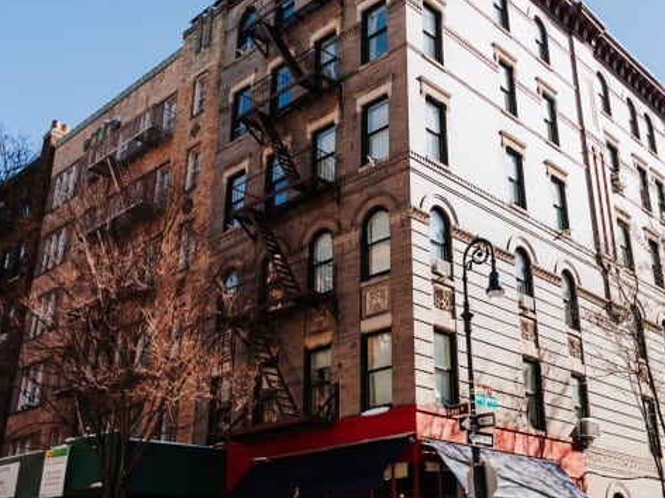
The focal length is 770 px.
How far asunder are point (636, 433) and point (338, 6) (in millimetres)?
18020

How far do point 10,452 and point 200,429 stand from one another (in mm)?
13348

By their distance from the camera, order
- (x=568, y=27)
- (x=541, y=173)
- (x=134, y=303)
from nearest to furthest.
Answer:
1. (x=134, y=303)
2. (x=541, y=173)
3. (x=568, y=27)

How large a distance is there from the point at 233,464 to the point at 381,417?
5.80 meters

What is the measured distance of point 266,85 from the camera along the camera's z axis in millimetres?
27696

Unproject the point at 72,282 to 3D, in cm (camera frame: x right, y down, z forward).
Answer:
(-699, 88, 2184)

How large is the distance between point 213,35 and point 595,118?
1612 cm

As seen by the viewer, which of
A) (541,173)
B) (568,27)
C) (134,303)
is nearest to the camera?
(134,303)

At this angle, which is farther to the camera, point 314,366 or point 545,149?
point 545,149

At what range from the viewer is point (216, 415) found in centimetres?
2497

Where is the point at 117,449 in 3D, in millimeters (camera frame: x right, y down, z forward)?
(-5411, 5092, 20474)

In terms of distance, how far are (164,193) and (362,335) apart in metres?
12.0

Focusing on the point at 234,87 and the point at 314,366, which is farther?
the point at 234,87

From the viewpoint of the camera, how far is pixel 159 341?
20.6m

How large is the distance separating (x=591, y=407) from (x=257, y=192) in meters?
13.2

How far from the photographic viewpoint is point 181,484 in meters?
22.2

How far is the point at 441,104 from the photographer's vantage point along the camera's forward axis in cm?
2341

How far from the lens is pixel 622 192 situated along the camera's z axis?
3052cm

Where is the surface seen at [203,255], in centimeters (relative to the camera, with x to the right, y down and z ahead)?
(-410, 19, 2544)

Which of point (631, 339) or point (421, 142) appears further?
point (631, 339)

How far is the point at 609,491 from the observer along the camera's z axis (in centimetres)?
2406

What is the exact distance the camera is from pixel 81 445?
22.3 m

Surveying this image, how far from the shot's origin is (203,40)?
3278 cm
